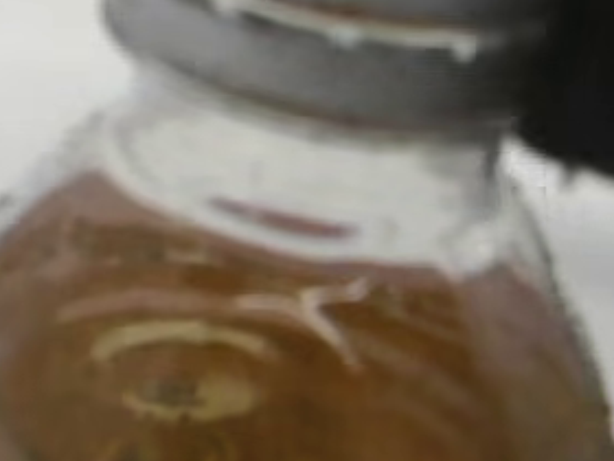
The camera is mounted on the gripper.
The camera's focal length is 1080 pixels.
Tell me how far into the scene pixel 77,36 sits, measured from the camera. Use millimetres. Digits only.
523
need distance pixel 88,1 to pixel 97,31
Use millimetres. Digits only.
41
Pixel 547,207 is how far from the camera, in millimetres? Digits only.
457
